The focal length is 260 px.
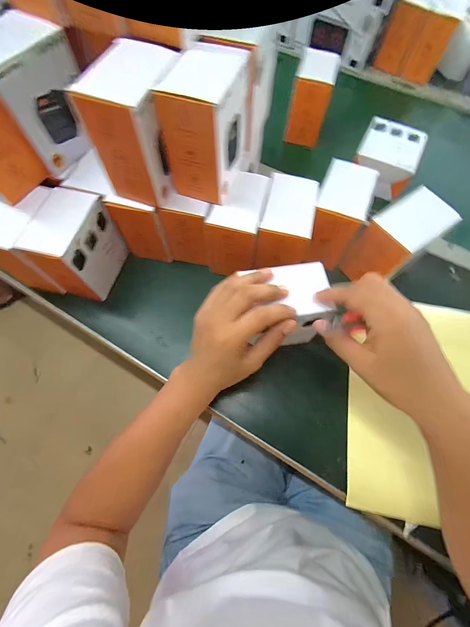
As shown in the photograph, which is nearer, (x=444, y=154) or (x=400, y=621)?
(x=400, y=621)

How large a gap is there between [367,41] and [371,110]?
12.8cm

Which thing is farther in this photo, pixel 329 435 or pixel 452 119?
pixel 452 119

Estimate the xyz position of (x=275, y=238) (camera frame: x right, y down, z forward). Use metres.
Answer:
(0.051, -0.095, 0.330)

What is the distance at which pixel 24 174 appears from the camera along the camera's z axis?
31.3 centimetres

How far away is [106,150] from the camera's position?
0.890ft

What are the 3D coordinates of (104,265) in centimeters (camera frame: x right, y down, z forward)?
(-18.8, -6.8, 37.5)

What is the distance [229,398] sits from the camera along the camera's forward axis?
0.367 m

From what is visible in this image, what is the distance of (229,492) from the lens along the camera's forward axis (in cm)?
42.8

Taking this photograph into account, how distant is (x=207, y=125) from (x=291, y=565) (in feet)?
1.652

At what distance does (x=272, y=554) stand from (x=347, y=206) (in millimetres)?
457

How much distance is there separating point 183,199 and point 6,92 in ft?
0.620

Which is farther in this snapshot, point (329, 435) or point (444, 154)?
point (444, 154)

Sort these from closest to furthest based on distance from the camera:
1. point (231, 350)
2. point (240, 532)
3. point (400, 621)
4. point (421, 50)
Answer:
point (231, 350)
point (240, 532)
point (400, 621)
point (421, 50)

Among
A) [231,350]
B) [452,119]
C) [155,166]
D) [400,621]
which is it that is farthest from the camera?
[452,119]

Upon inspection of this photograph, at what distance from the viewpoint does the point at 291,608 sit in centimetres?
24.0

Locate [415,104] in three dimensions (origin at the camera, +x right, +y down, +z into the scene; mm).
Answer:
(419, -485, 608)

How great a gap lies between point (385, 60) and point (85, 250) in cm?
78.9

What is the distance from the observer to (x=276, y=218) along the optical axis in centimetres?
32.6

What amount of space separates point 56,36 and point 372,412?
562 millimetres

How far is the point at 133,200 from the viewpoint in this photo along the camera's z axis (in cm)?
32.5

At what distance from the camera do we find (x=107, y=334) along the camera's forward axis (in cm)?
40.4

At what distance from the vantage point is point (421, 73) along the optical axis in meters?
0.580
